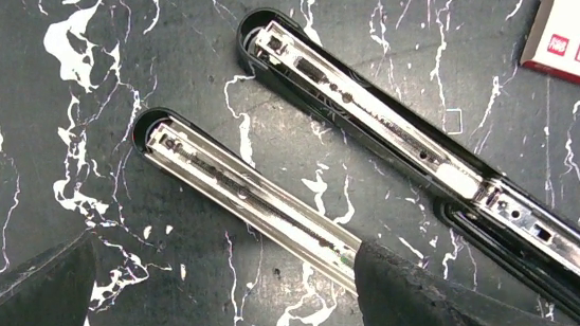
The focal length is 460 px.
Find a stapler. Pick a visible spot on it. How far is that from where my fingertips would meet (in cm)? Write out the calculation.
Where the fingertips would meet: pixel (221, 245), depth ≈ 14.9 cm
Stapler: pixel (392, 123), depth ≈ 21.7 cm
Ahead = object depth − fingertip depth = 21.7 − 14.9 = 6.8 cm
Right of the fingertips ≈ 8.0 cm
Down from the fingertips ≈ -5.0 cm
Distance = √(ahead² + right² + down²) = √(6.8² + 8.0² + (-5.0)²) = 11.6 cm
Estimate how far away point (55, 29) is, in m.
0.240
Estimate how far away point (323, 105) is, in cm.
22.1
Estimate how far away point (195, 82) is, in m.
0.242
